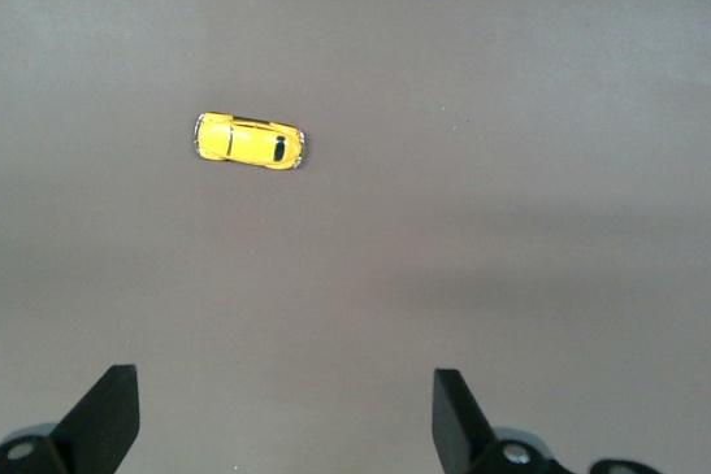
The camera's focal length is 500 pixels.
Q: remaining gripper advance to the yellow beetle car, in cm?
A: 34.8
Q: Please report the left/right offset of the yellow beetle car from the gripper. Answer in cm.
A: left: 8.3
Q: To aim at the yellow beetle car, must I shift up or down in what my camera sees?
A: up
